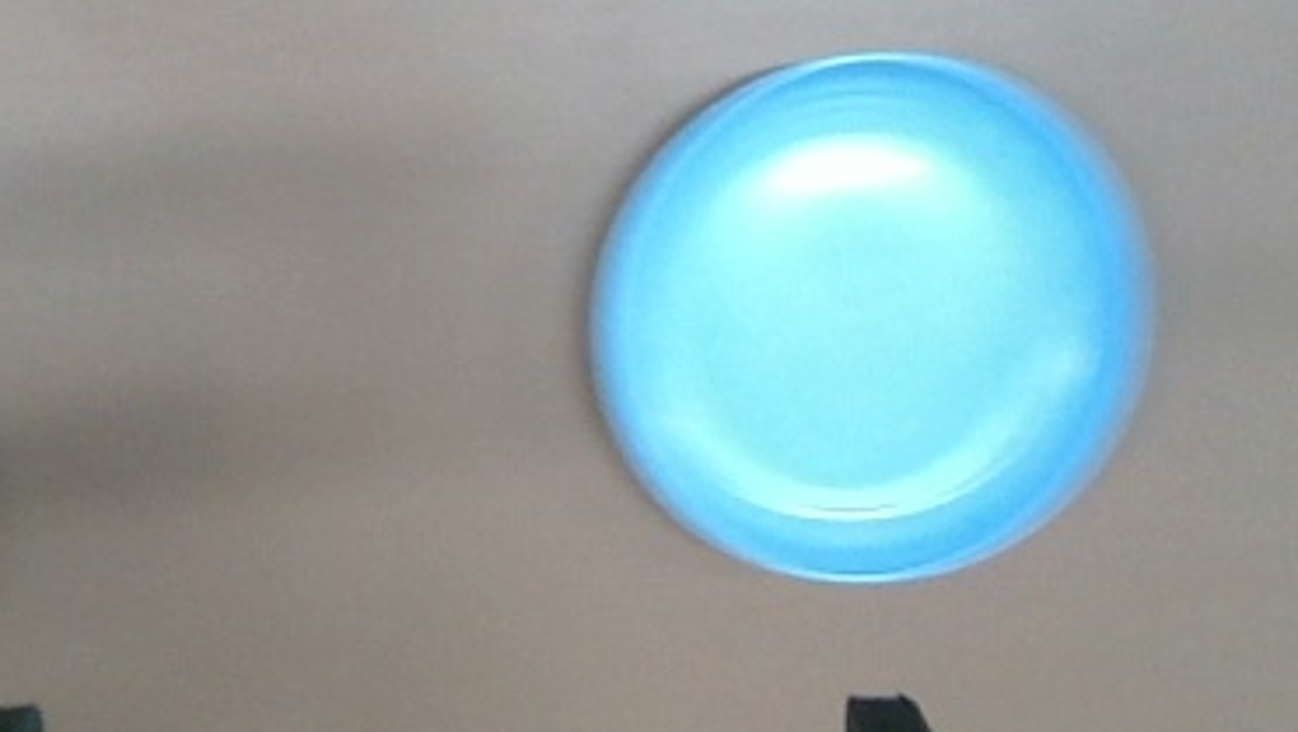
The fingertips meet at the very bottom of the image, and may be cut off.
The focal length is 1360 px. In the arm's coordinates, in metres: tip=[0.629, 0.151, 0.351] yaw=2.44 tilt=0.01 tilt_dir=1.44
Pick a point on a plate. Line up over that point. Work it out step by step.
Plate: pixel (872, 285)
Spot straight below the gripper: (494, 269)
Offset right in the image: about 0.144 m
Offset up in the image: about -0.008 m
Image right, in the arm's axes = (cos(yaw), sin(yaw)) = (cos(2.44), sin(2.44)) = (-0.764, 0.645)
Image up, in the arm's axes = (-sin(yaw), cos(yaw)) = (-0.645, -0.764)
Move = offset right * image right + offset up * image up = 0.144 * (-0.764, 0.645) + (-0.008) * (-0.645, -0.764) = (-0.105, 0.099) m
New position = tip + move = (0.629, 0.151) + (-0.105, 0.099) = (0.524, 0.250) m
Length of the move = sqrt((-0.105)^2 + 0.099^2) = 0.144 m
Lined up before moving (within 0.02 m)? 0.144 >= 0.02, so no
